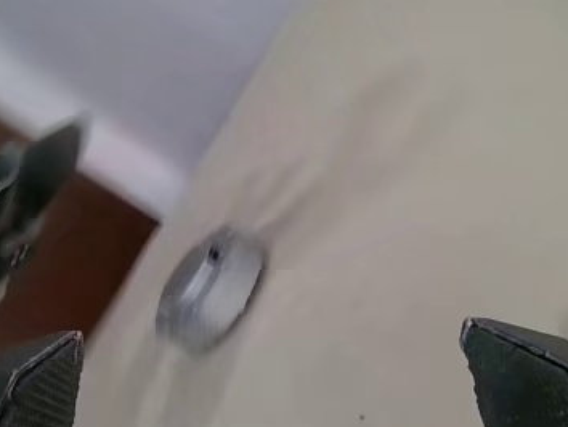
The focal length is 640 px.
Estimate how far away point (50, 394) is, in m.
0.089
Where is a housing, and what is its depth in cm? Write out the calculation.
Position in the image: (210, 288)
Opposite edges: (177, 343), (245, 232)
Span in pixels = sqrt((245 - 177)^2 + (343 - 232)^2) = 130 px
True span: about 9.3 cm
Distance = focal length * true span / span in pixels = 640 * 9.3 / 130 = 45.8 cm
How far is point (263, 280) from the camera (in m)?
0.437
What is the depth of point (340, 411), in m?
0.283
